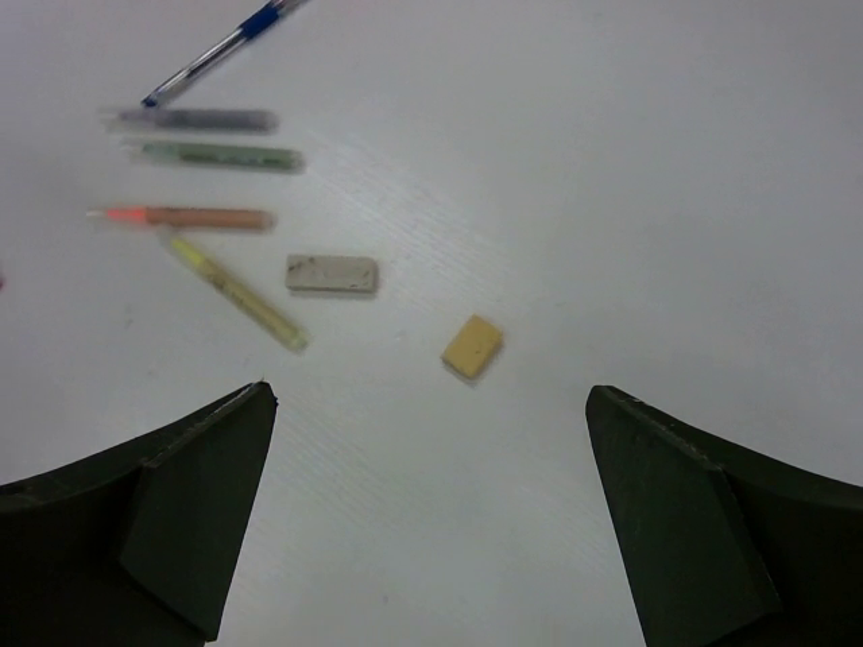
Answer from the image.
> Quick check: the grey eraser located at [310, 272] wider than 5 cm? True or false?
False.
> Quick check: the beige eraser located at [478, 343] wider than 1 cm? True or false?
True.
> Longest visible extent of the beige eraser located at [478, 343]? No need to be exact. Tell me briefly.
3 cm or so.
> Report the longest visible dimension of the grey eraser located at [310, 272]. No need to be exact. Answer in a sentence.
I'd guess 5 cm.
